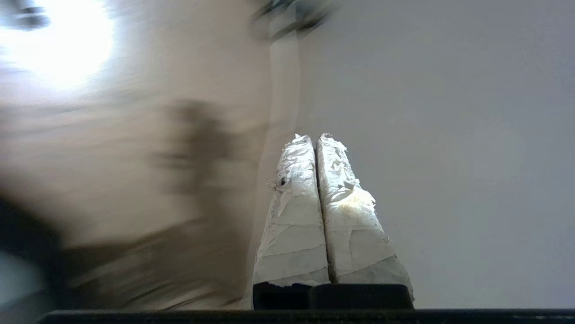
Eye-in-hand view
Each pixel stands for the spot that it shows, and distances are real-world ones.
the spot at <344, 57> distance from the spot at <213, 212> - 0.492 meters.
farther from lens, the spot at <213, 212> or the spot at <136, 34> - The spot at <213, 212>.
estimated depth of the spot at <255, 85> - 0.712 meters.
which nearer the spot at <326, 32> vs the spot at <370, 74> - The spot at <370, 74>.
farther from lens, the spot at <344, 57> or the spot at <68, 43> - The spot at <344, 57>.
